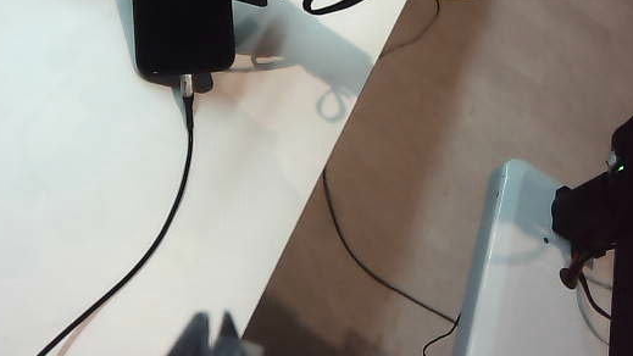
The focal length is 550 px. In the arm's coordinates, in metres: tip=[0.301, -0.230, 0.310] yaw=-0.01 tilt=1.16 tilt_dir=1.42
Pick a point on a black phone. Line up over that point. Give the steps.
Black phone: at (182, 21)
Going straight down, the gripper lands: below the picture
Offset right in the picture ≈ 0.007 m
Offset up in the picture ≈ 0.298 m
Picture right, in the arm's axes = (cos(yaw), sin(yaw)) = (cos(-0.01), sin(-0.01)) = (1.000, -0.010)
Picture up, in the arm's axes = (-sin(yaw), cos(yaw)) = (0.010, 1.000)
Move = offset right × picture right + offset up × picture up = 0.007 × (1.000, -0.010) + 0.298 × (0.010, 1.000) = (0.010, 0.298) m
New position = tip + move = (0.301, -0.230) + (0.010, 0.298) = (0.311, 0.068) m
Distance to move = √(0.010² + 0.298²) = 0.298 m
Lined up already (within 0.02 m)? 0.298 ≥ 0.02, so no
